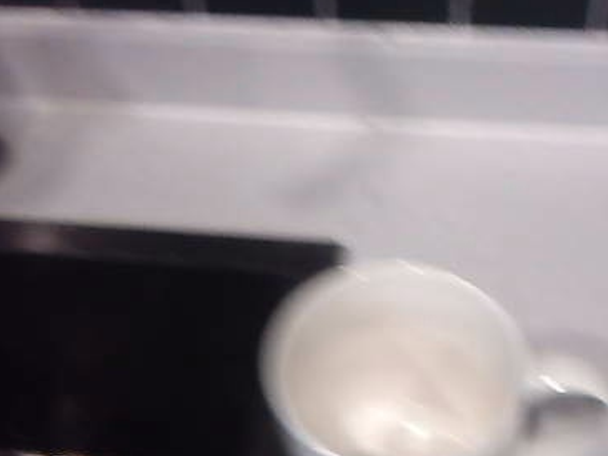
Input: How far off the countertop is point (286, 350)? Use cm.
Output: 9.1 cm
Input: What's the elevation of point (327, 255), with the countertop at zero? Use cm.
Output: 0.0 cm
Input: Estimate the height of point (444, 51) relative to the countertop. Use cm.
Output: 5.0 cm
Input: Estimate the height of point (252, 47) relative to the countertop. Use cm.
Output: 4.8 cm
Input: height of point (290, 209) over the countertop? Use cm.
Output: 0.0 cm
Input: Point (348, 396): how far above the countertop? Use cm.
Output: 6.5 cm
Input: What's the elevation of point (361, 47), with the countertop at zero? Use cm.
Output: 5.1 cm
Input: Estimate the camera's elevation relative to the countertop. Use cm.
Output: 29.3 cm
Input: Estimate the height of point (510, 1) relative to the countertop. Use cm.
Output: 7.4 cm
